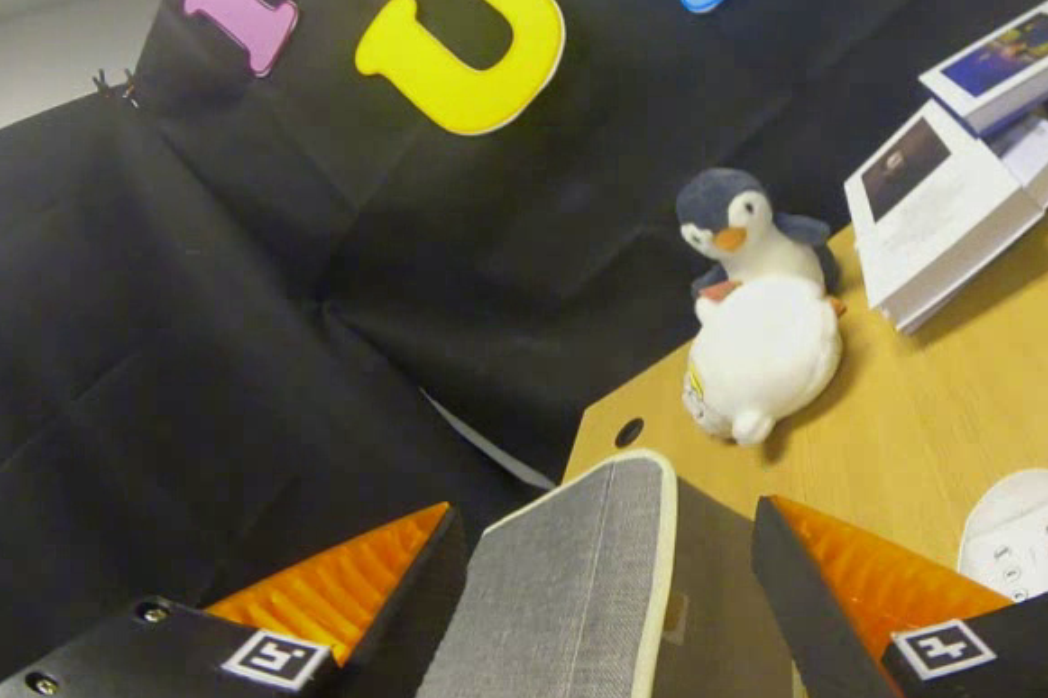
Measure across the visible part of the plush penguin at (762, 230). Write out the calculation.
Physical size ≈ 16.2 cm
Edge pixels: (683, 233), (831, 229)
Size in pixels = sqrt((831 - 683)^2 + (233 - 229)^2) = 148 px
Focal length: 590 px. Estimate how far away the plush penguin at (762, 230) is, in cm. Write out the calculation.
Distance from the camera = focal length * physical size / size in pixels = 590 * 16.2 / 148 = 64.6 cm
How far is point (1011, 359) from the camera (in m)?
0.38
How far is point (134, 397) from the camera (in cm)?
72.4
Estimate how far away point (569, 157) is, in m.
0.86
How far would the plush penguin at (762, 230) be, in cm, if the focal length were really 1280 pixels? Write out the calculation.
Distance from the camera = focal length * physical size / size in pixels = 1280 * 16.2 / 148 = 140.1 cm
